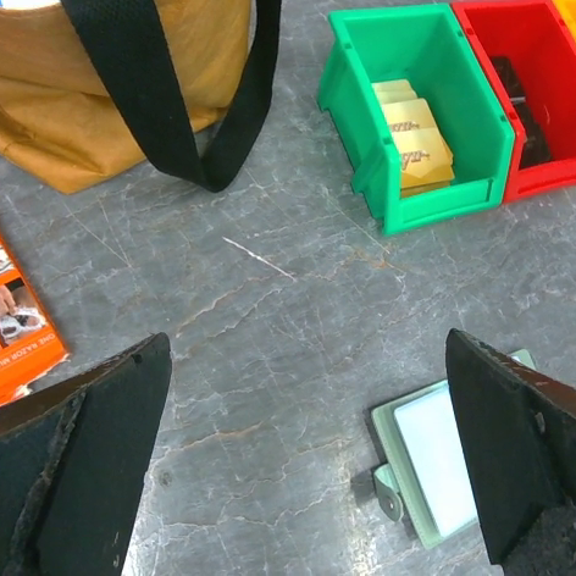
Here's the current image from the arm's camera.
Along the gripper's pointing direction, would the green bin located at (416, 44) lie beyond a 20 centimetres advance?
Yep.

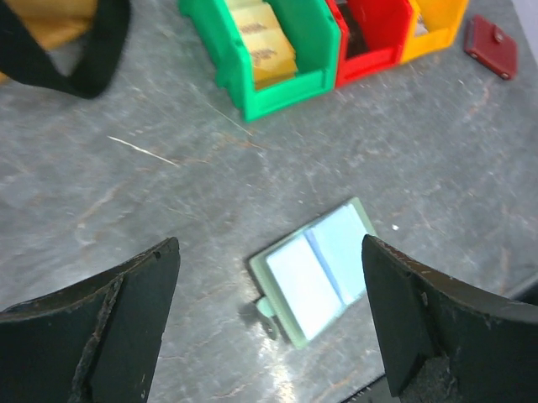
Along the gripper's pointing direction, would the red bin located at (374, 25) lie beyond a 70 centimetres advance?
Nope.

